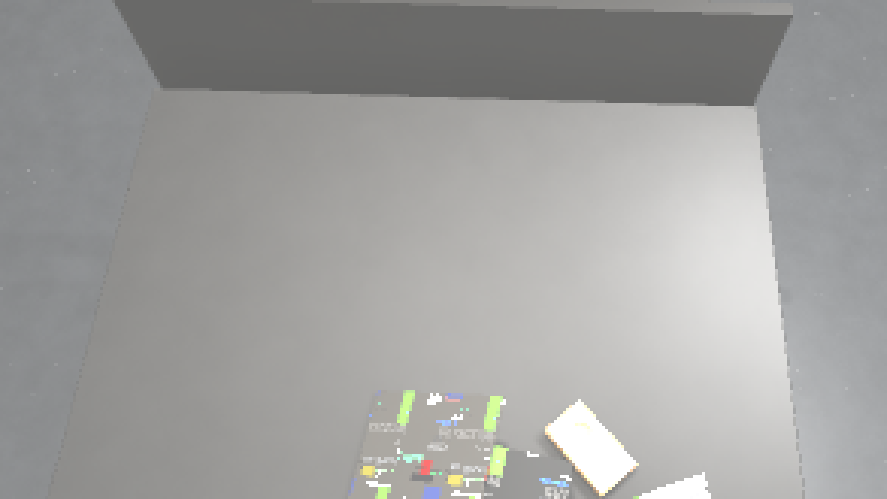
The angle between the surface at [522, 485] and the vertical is 90 deg.
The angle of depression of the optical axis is 64 deg.
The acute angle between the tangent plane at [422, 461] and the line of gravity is 61 deg.
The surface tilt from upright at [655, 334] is 90 deg.
